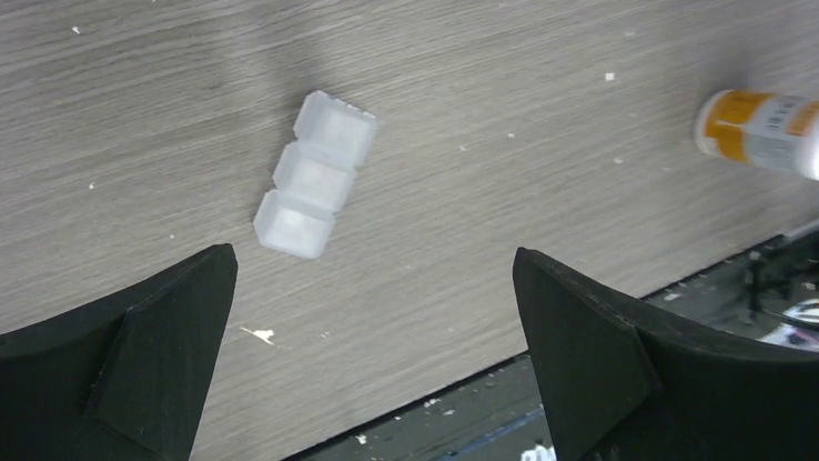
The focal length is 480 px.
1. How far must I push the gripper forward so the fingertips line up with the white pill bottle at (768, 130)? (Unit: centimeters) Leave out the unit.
14.8
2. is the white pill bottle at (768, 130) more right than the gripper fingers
Yes.
